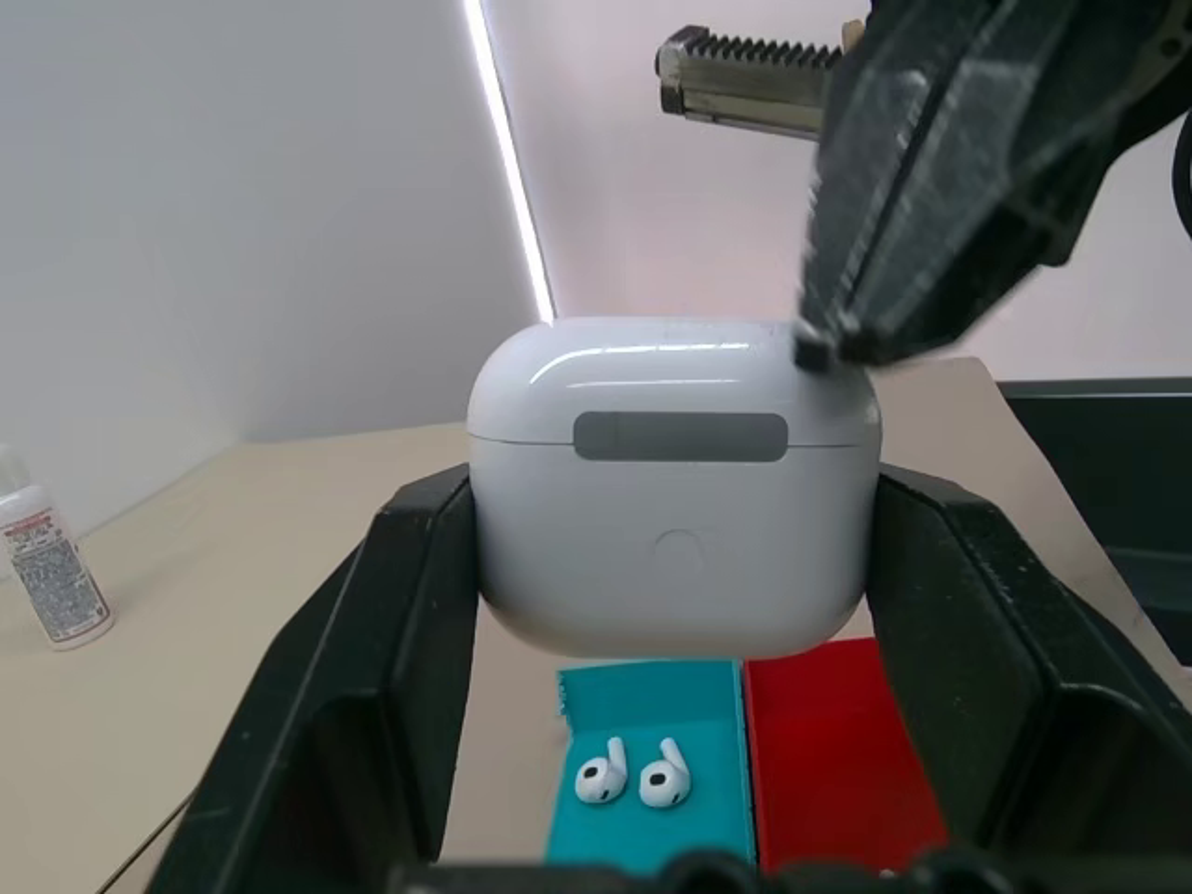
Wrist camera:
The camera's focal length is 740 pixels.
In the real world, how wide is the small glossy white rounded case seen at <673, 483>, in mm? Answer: The breadth of the small glossy white rounded case seen at <673, 483> is about 48mm.
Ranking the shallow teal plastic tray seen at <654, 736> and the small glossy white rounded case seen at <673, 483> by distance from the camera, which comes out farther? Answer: In this photo, of the shallow teal plastic tray seen at <654, 736> and the small glossy white rounded case seen at <673, 483>, the more distant one is the shallow teal plastic tray.
